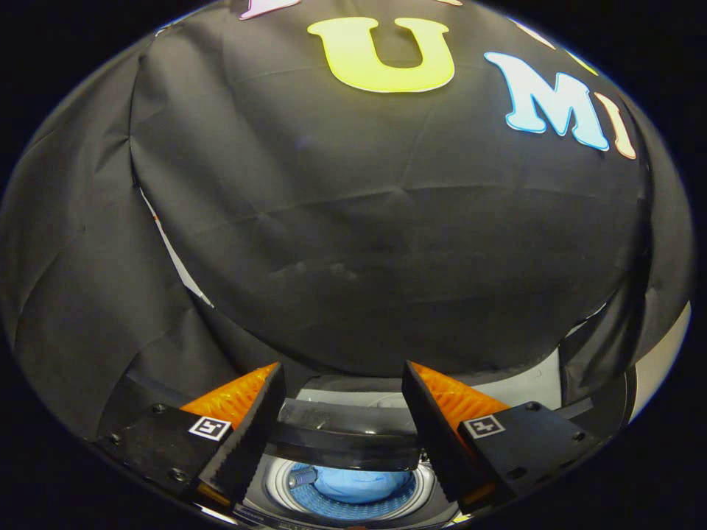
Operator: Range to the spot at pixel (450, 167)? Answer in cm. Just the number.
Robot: 46.2
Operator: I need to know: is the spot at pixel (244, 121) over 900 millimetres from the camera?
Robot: no
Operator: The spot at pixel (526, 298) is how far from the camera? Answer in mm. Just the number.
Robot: 617
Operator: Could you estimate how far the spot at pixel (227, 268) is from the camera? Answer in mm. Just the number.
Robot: 556
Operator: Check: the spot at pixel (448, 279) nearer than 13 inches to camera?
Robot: no
